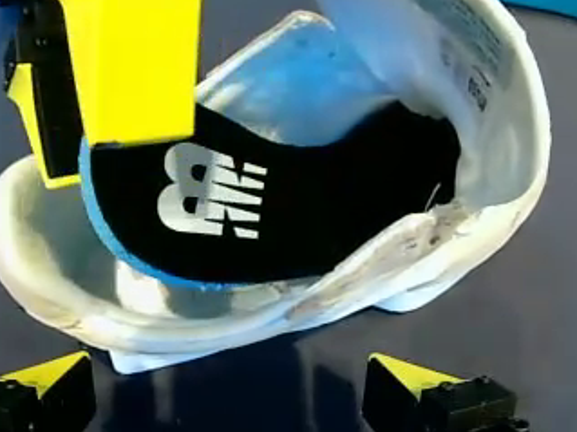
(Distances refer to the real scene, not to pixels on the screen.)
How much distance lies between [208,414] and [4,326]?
0.130 metres

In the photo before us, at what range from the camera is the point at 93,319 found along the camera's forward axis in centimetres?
9.4

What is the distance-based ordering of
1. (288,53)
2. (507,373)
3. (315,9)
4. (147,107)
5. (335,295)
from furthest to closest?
(315,9) > (507,373) > (288,53) > (335,295) > (147,107)

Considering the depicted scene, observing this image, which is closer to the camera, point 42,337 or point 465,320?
point 42,337

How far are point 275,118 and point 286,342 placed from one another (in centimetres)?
11.3

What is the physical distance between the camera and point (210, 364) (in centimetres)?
18.2

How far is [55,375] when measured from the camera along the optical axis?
0.075m

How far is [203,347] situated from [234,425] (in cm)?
9.2

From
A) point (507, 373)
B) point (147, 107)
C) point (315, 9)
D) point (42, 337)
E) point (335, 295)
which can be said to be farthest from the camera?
point (315, 9)

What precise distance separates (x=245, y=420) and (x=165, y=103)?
16.6 cm

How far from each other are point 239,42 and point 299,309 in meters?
0.210

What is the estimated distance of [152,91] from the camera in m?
0.066

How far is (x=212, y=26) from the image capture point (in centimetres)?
25.0

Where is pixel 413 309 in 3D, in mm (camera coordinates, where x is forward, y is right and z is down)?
(204, 72, 52)

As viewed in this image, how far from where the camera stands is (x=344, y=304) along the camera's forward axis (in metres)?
0.106

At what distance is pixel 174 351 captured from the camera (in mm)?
107

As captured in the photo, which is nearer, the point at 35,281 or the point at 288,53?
the point at 35,281

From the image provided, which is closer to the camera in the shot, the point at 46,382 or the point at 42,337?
the point at 46,382

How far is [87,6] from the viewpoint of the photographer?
5.2 cm

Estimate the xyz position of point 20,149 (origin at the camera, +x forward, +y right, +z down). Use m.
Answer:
(0.203, -0.174, -0.046)

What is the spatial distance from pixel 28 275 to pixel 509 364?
255mm

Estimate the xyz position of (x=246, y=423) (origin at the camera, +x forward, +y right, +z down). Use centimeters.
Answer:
(17.5, -1.8, 10.7)

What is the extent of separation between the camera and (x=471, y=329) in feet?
0.674
